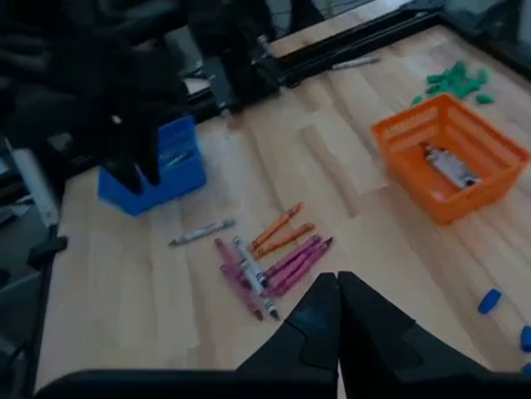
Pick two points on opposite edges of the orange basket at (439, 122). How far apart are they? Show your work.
Real size: about 15.4 cm
Edges: (402, 111), (495, 199)
Size in the image = sqrt((495 - 402)^2 + (199 - 111)^2) = 128 px
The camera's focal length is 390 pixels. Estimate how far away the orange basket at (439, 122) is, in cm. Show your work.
Depth = focal length * real size / size in the image = 390 * 15.4 / 128 = 46.9 cm
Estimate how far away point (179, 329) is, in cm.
43.6
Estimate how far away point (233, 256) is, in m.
0.480
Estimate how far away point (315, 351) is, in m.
0.063
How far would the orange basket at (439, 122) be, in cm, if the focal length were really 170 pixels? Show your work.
Depth = focal length * real size / size in the image = 170 * 15.4 / 128 = 20.5 cm
